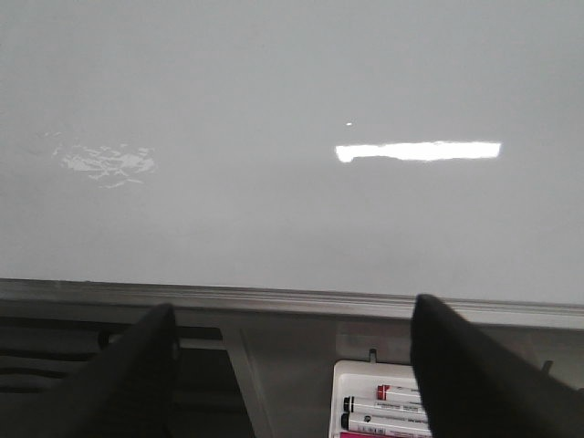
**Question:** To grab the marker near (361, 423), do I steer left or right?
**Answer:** Right.

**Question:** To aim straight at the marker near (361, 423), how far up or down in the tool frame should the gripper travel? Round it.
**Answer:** 27cm down.

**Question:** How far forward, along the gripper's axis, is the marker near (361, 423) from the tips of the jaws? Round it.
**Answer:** Approx. 23cm.

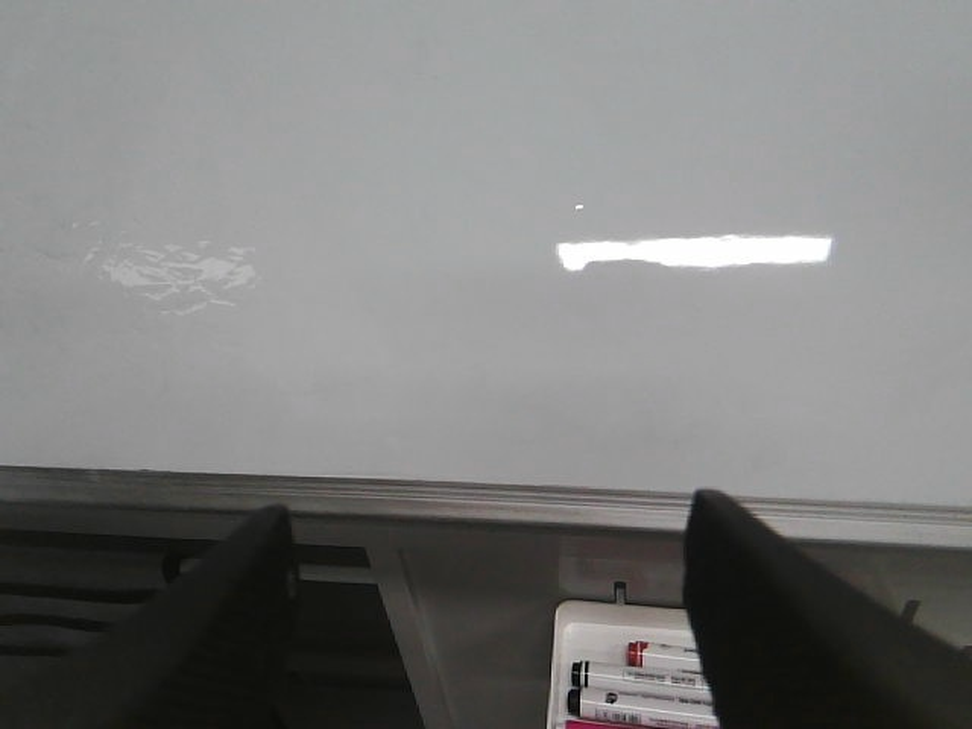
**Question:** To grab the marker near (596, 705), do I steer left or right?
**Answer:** Right.

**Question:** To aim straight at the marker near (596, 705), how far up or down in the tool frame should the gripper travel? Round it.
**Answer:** 27cm down.

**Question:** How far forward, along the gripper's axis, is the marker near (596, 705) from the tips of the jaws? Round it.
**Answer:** Approx. 23cm.

